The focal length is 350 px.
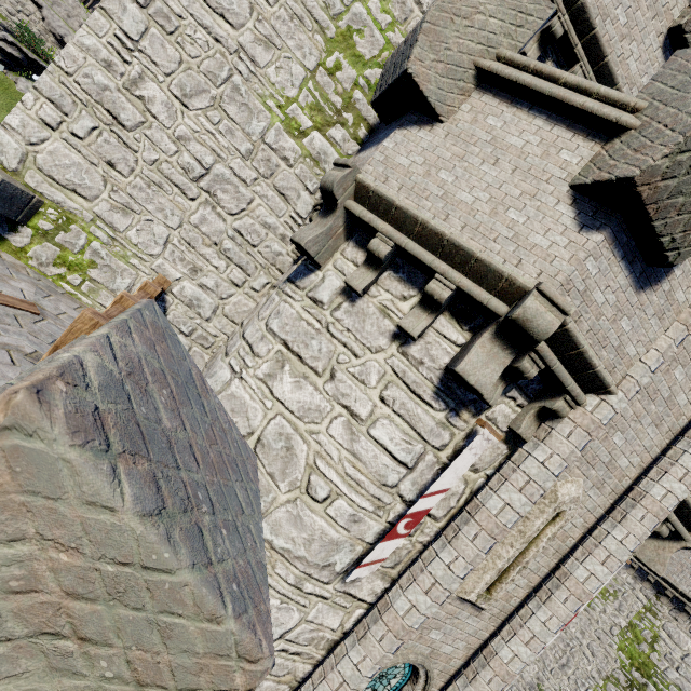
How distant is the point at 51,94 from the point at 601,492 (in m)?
11.1

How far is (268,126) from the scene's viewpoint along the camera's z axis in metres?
6.05

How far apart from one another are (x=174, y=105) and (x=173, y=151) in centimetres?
68

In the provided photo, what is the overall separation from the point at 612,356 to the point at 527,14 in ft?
15.8

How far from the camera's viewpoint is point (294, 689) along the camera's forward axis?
17.8ft

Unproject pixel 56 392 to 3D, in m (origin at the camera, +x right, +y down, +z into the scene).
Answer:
(-0.74, 0.12, 0.89)

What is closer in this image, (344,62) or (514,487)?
(514,487)

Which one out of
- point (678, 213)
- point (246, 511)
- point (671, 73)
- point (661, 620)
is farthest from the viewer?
point (661, 620)

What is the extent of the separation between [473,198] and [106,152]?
18.7ft

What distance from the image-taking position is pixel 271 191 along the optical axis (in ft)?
20.9

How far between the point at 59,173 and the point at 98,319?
399 centimetres

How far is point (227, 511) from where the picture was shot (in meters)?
1.54

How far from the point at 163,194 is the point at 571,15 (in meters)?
8.50

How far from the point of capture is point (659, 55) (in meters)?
7.43

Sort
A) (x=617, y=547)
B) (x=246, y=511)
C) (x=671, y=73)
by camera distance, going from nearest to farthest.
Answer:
(x=246, y=511) < (x=671, y=73) < (x=617, y=547)

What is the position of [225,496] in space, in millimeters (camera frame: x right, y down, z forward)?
(-557, 697, 1599)

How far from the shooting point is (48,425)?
84cm

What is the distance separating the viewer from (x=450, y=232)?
448 cm

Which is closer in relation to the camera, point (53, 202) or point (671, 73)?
point (671, 73)

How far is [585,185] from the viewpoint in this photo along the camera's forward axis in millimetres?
3990

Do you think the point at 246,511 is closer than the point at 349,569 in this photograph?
Yes

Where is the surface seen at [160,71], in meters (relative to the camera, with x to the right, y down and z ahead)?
(-2.91, -4.30, 5.42)

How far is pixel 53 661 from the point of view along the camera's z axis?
1000 millimetres
